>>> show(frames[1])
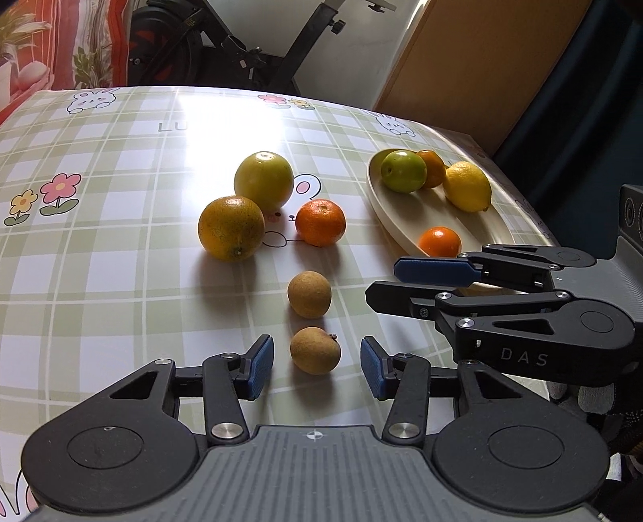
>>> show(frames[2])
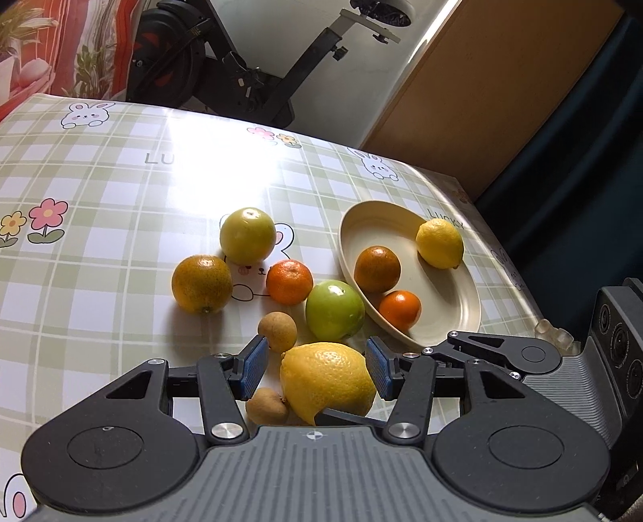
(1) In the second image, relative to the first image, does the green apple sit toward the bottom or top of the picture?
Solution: bottom
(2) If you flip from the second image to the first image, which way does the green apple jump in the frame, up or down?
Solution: up
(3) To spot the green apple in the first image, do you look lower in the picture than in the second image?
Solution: no
